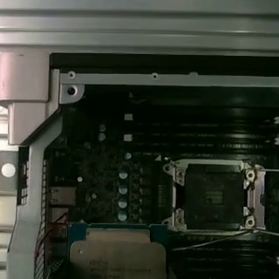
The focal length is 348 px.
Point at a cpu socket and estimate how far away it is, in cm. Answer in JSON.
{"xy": [207, 197], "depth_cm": 34.6}
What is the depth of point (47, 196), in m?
0.318
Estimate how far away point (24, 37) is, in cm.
38.4
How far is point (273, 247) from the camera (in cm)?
34.2
